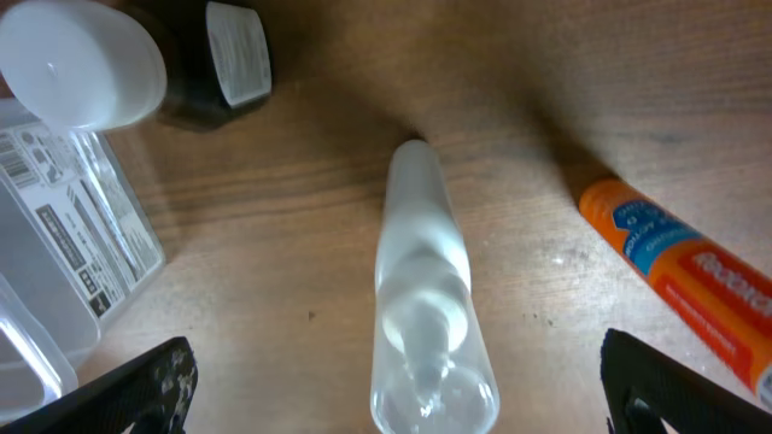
Query: Is it false that the white cap at <81, 60> sits right of the photo's centre?
1) no
2) yes
Result: 2
Query: Of the left or right border of the picture, which does the white cap at <81, 60> sit away from?
1) left
2) right
Result: 2
Query: With pixel rows counted downward from the top edge, which has the larger row number, the white cap at <81, 60> or the whitish plastic bottle at <436, 392>?
1) the white cap
2) the whitish plastic bottle
Result: 2
